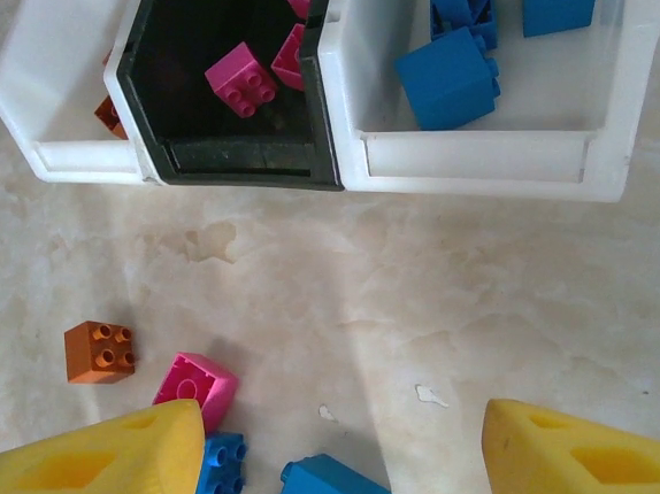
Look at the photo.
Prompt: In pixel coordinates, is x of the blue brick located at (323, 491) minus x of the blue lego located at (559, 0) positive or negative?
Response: negative

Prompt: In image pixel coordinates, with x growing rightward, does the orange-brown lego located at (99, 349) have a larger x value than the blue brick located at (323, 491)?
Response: no

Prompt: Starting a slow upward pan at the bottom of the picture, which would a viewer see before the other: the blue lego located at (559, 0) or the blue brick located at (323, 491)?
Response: the blue brick

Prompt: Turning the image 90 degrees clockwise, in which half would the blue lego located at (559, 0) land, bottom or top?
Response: bottom

